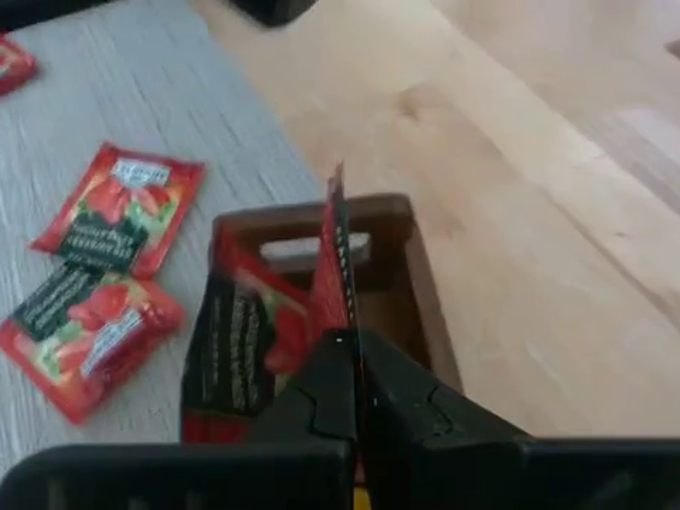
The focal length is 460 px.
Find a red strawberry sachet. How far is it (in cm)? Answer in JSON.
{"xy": [85, 330], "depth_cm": 20.1}
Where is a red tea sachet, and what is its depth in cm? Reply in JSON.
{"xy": [109, 233], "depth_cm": 22.6}
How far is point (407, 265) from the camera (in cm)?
17.1
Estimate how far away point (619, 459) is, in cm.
3.4
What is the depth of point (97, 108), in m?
0.288
